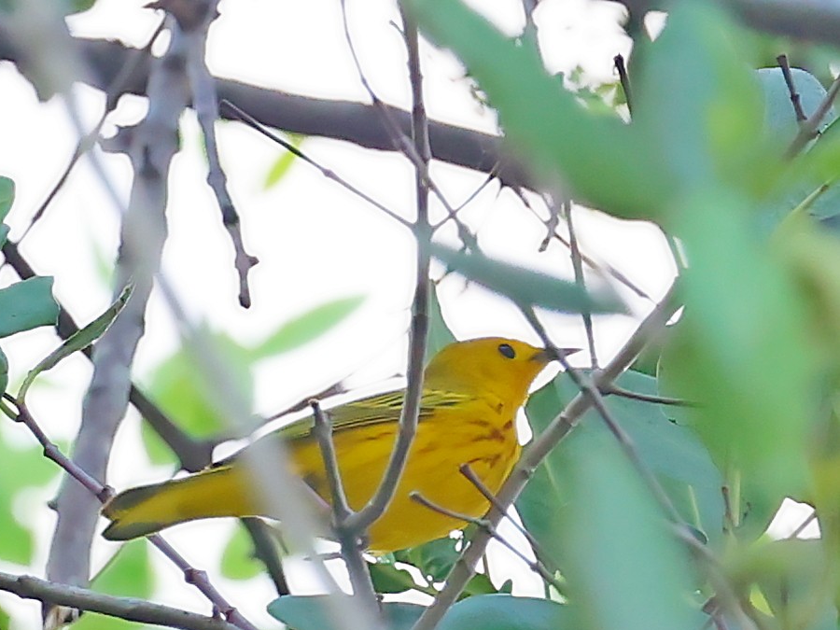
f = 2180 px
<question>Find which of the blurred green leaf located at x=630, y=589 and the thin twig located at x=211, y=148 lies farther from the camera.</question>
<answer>thin twig</answer>
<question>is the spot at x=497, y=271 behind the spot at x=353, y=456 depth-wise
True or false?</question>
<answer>False</answer>
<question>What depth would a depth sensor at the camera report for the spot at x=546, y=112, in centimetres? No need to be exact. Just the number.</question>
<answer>39</answer>
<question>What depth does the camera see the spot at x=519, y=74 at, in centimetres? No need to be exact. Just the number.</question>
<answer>39</answer>
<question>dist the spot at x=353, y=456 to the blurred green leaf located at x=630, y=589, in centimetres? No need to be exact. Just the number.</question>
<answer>59</answer>
